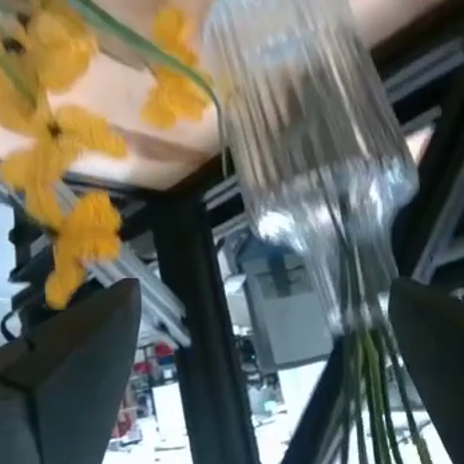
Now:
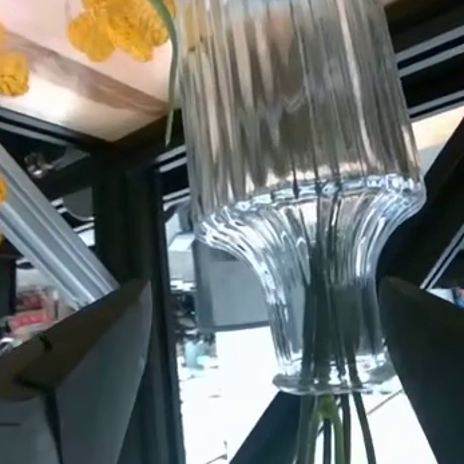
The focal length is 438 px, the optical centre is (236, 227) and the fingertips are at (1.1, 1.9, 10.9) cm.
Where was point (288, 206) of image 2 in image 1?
[315, 190]
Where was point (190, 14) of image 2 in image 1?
[225, 74]
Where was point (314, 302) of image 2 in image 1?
[346, 264]
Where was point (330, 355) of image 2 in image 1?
[363, 304]
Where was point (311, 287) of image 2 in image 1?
[342, 253]
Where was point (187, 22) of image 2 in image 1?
[223, 80]
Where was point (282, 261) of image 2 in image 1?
[317, 236]
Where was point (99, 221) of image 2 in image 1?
[163, 257]
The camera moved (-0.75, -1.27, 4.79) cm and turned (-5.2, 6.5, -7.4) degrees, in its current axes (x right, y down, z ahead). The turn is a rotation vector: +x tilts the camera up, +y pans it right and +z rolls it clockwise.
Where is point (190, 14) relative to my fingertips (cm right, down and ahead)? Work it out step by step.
In image 1: (225, 74)
Lens distortion: small
Without the rotation = (225, 74) rotated by (5.2, -6.5, 7.4) degrees = (197, 23)
Parallax in y = 23 - 14 = 9 px, too small to triangulate
Estimated depth: about 11.5 cm
Right of the camera = (x - centre x) * depth / focal length = (190 - 236) * 11.5 / 438 = -1.2 cm
Down from the camera = (y - centre y) * depth / focal length = (14 - 227) * 11.5 / 438 = -5.6 cm
Offset = (right, down, depth) - fingertips = (-1.2, -5.6, 11.5) - (1.1, 1.9, 10.9) = (-2.3, -7.5, 0.6) cm
Between the fingers? no
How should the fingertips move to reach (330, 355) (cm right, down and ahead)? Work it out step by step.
In image 1: (363, 304)
Lens distortion: small
Without the rotation = (363, 304) rotated by (5.2, -6.5, 7.4) degrees = (302, 274)
Parallax in y = 274 - 355 = -81 px
Pixels from centre = 274 - 227 = 47 px
Depth = (focal length * move down - pixels from centre * move ahead) / parallax = (438 * (-1.27) - 47 * 4.79) / (-81) = (-556.26 - 225.13) / (-81) = -781.39 / (-81) = 9.6 cm
Right of the camera = (x - centre x) * depth / focal length = (330 - 236) * 9.6 / 438 = 2.1 cm
Down from the camera = (y - centre y) * depth / focal length = (355 - 227) * 9.6 / 438 = 2.8 cm
Offset = (right, down, depth) - fingertips = (2.1, 2.8, 9.6) - (1.1, 1.9, 10.9) = (1.0, 0.9, -1.3) cm
Between the fingers? yes
